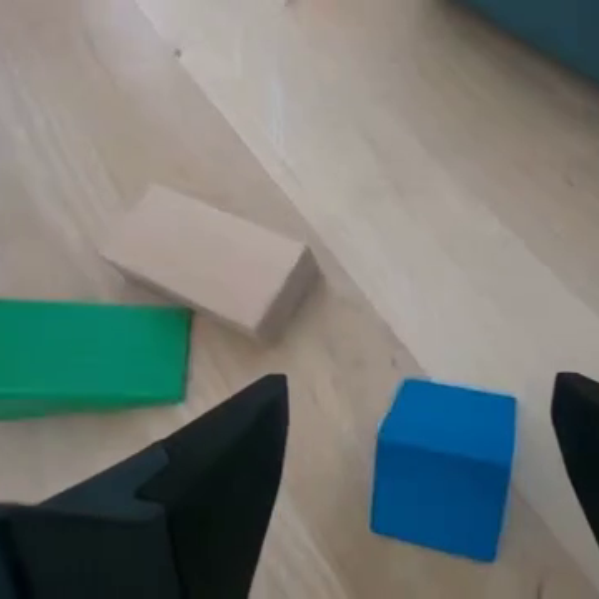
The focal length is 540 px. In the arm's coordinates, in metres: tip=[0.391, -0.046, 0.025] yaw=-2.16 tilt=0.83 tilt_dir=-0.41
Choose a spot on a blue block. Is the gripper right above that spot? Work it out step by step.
Blue block: pixel (448, 431)
Where the gripper would land: (425, 409)
Gap right in the picture ≈ 0.005 m
Gap up in the picture ≈ -0.005 m
Picture right, in the arm's axes = (cos(yaw), sin(yaw)) = (cos(-2.16), sin(-2.16)) = (-0.556, -0.831)
Picture up, in the arm's axes = (-sin(yaw), cos(yaw)) = (0.831, -0.556)
Move = gap right × picture right + gap up × picture up = 0.005 × (-0.556, -0.831) + (-0.005) × (0.831, -0.556) = (-0.007, -0.001) m
Target = tip + move = (0.391, -0.046) + (-0.007, -0.001) = (0.384, -0.047) m
Length of the move = √((-0.007)² + (-0.001)²) = 0.007 m
Lined up (within 0.02 m)? 0.007 < 0.02, so yes
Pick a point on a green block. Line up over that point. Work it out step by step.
Green block: pixel (55, 356)
Where the gripper would land: (425, 409)
Gap right in the picture ≈ -0.101 m
Gap up in the picture ≈ 0.019 m
Picture right, in the arm's axes = (cos(yaw), sin(yaw)) = (cos(-2.16), sin(-2.16)) = (-0.556, -0.831)
Picture up, in the arm's axes = (-sin(yaw), cos(yaw)) = (0.831, -0.556)
Move = gap right × picture right + gap up × picture up = -0.101 × (-0.556, -0.831) + 0.019 × (0.831, -0.556) = (0.072, 0.073) m
Target = tip + move = (0.391, -0.046) + (0.072, 0.073) = (0.463, 0.027) m
Length of the move = √(0.072² + 0.073²) = 0.103 m
Lined up already (within 0.02 m)? 0.103 ≥ 0.02, so no
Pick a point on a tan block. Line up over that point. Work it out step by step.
Tan block: pixel (215, 260)
Where the gripper would land: (425, 409)
Gap right in the picture ≈ -0.059 m
Gap up in the picture ≈ 0.047 m
Picture right, in the arm's axes = (cos(yaw), sin(yaw)) = (cos(-2.16), sin(-2.16)) = (-0.556, -0.831)
Picture up, in the arm's axes = (-sin(yaw), cos(yaw)) = (0.831, -0.556)
Move = gap right × picture right + gap up × picture up = -0.059 × (-0.556, -0.831) + 0.047 × (0.831, -0.556) = (0.072, 0.023) m
Target = tip + move = (0.391, -0.046) + (0.072, 0.023) = (0.463, -0.023) m
Length of the move = √(0.072² + 0.023²) = 0.076 m
Lined up already (within 0.02 m)? 0.076 ≥ 0.02, so no
